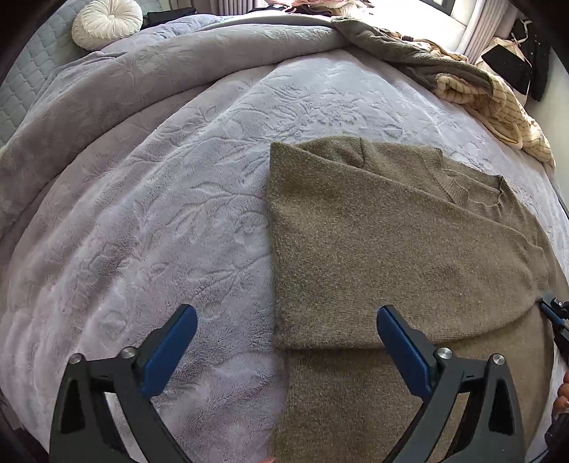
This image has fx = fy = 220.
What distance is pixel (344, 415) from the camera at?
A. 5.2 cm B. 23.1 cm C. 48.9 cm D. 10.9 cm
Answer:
D
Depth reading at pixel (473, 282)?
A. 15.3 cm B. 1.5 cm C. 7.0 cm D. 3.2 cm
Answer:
A
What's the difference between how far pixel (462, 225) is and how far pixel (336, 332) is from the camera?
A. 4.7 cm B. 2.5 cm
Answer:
A
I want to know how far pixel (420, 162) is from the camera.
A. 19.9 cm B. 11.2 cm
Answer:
A
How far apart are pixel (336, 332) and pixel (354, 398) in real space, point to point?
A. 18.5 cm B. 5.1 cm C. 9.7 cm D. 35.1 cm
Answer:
B
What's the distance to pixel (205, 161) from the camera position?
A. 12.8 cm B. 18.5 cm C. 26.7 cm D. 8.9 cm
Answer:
B
